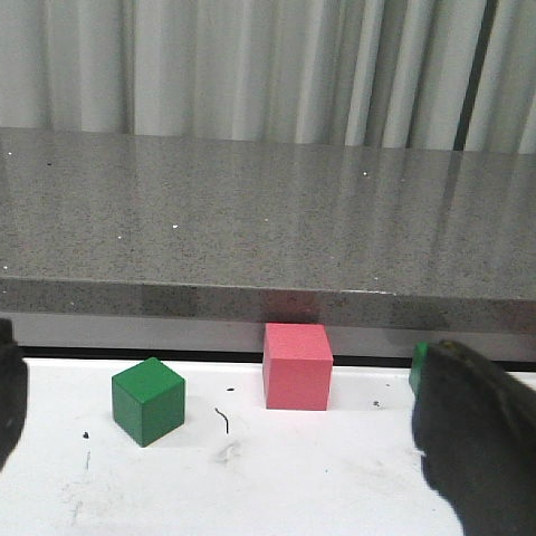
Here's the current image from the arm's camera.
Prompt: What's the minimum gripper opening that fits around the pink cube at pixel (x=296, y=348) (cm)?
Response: 6.2 cm or so.

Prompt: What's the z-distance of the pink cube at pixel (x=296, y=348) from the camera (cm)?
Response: Somewhere near 52.2 cm.

